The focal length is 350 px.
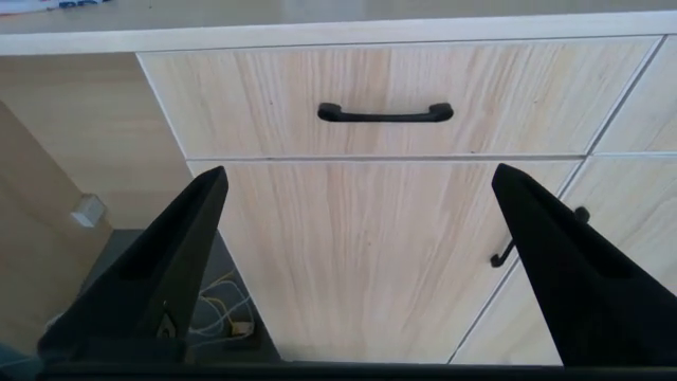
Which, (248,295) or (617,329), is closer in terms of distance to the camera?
(617,329)

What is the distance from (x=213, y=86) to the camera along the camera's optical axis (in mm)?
325

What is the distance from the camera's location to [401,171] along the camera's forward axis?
426 mm

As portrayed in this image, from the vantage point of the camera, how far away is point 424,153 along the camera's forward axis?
0.405 metres

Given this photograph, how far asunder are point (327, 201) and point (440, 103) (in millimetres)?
195

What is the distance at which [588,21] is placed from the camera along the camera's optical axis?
0.297 meters

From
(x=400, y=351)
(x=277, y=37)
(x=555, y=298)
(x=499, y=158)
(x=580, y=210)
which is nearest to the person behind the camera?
(x=555, y=298)

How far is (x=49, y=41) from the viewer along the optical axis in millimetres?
301

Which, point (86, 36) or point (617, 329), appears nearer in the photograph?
point (617, 329)

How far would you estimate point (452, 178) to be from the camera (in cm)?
44.0

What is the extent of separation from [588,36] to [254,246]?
19.22 inches

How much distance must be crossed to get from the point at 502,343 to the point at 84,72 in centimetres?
129.7

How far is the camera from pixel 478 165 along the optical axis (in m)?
0.425

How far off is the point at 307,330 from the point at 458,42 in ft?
2.490

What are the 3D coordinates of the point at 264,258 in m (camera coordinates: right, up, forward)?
(-0.124, -0.112, 0.584)

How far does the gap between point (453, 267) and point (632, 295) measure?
1.908 feet

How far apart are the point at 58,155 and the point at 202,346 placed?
761 mm

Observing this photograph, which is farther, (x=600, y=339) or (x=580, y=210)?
(x=580, y=210)

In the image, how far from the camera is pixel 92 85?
0.906m

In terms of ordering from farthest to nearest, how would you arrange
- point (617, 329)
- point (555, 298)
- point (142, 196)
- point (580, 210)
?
1. point (142, 196)
2. point (580, 210)
3. point (555, 298)
4. point (617, 329)

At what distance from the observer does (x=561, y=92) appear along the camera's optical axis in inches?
13.68

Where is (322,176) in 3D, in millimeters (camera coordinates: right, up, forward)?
(-20, 20, 428)

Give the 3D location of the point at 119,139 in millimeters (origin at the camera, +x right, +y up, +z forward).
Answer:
(-667, 162, 1043)
